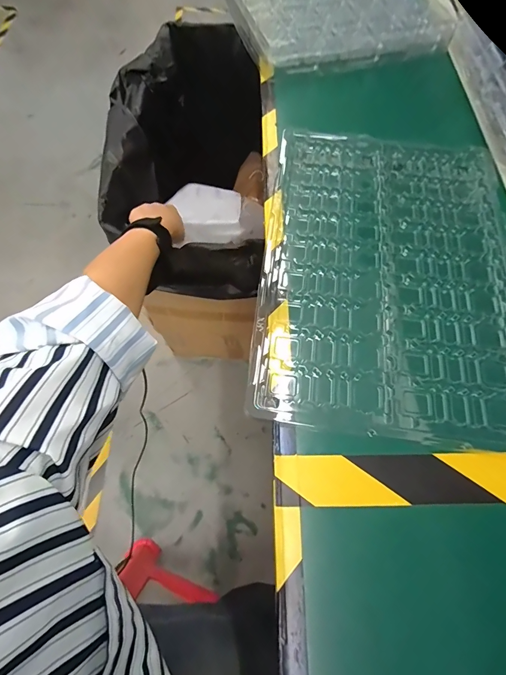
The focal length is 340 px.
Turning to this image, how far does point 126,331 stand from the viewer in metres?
0.28

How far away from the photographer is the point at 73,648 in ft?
0.63

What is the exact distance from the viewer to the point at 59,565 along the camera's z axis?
18.8cm

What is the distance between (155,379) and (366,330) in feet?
2.79

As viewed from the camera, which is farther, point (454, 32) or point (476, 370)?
point (454, 32)

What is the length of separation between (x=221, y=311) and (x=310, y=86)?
1.433 feet

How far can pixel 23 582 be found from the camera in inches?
6.55

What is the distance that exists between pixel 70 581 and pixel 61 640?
2.6cm

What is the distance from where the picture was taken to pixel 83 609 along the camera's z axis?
0.656 feet

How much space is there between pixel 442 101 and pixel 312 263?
0.44 m

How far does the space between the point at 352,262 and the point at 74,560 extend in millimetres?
342

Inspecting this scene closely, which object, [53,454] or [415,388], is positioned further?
[415,388]

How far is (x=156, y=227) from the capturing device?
0.41m

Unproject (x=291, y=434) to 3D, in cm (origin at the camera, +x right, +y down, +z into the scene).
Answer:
(3.4, 8.5, 30.5)

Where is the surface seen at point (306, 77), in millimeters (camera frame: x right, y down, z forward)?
(79, -385, 493)

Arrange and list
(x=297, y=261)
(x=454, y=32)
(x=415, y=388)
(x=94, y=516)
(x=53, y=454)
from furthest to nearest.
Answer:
(x=94, y=516), (x=454, y=32), (x=297, y=261), (x=415, y=388), (x=53, y=454)

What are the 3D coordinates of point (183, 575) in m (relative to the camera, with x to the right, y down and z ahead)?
(-0.177, 0.603, 0.890)

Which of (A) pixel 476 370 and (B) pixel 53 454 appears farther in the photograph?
(A) pixel 476 370

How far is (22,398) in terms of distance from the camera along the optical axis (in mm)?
202

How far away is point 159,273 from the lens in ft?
1.78

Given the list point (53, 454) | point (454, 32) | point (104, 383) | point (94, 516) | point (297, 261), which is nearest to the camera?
point (53, 454)

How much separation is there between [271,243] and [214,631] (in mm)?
490

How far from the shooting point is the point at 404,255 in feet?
1.24
